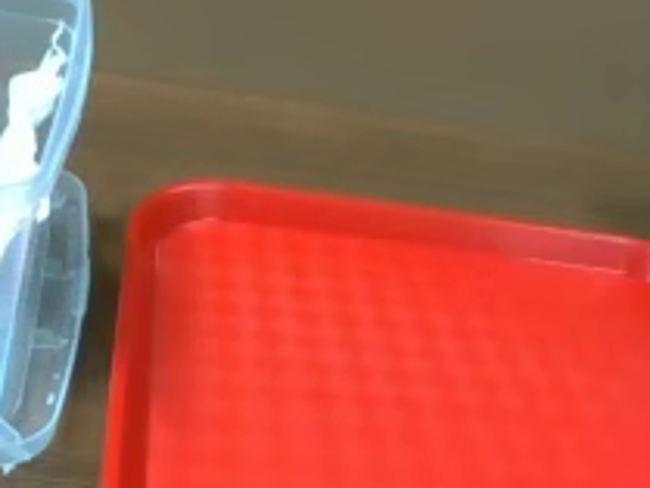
Prompt: Tell me if the surface at (x=191, y=7) is nearer to the camera than 100 centimetres. Write 1 for yes and 0 for no.
Response: 1

Prompt: For this image, is the surface at (x=191, y=486) less than 20 centimetres away from the camera? Write 1 for yes and 0 for no.
Response: 0

Prompt: The surface at (x=191, y=7) and the surface at (x=489, y=181): distance? No need to be exact. Answer in a sentence.
Response: I get 20 centimetres.

Prompt: depth check: the surface at (x=374, y=132) vs the surface at (x=94, y=150), which is farther
Answer in a sentence.
Response: The surface at (x=374, y=132) sits farther back.

